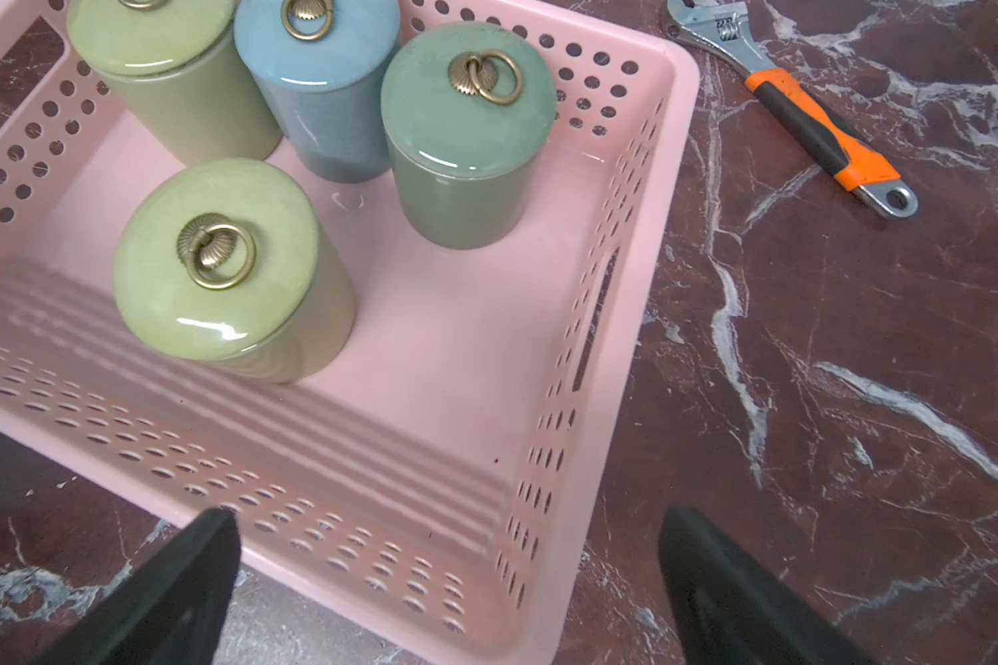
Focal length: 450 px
Q1. Up or down, and how much, to bring the fingers in line with the yellow-green canister at (234, 293) in the wrist camera picture?
A1. up: 1.0 centimeters

Q2. How far ahead of your fingertips is the yellow-green canister at (234, 293), counting only the way the gripper faces?
A2. 7.9 centimeters

Q3. Do we move right or left to line up with the orange-handled wrench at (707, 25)?
A3. right

Q4. Is the pink basket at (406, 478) to the gripper's left or to its right?
A4. left

Q5. You're trying to reach the yellow-green canister at (234, 293). Move left or right?
A5. left

Q6. teleop check: sideways distance from claw to the blue tea canister at (318, 14)?
A6. left: 6.0 centimeters

Q7. What is the forward (approach-axis) distance from the jaw tips to the pink basket?
A7. 9.9 centimeters

Q8. Along the gripper frame's vertical axis, how far is the blue tea canister at (318, 14) from where the gripper points?
A8. up: 9.6 centimeters

